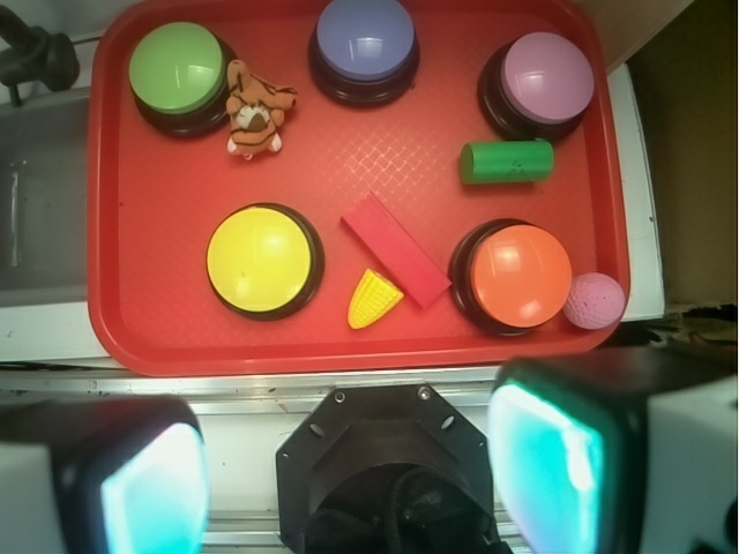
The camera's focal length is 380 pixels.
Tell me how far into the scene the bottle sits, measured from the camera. I don't see a bottle.
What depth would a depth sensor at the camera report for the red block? 0.280 m
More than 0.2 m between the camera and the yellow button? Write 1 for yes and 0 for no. 1
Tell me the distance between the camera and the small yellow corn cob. 0.268 m
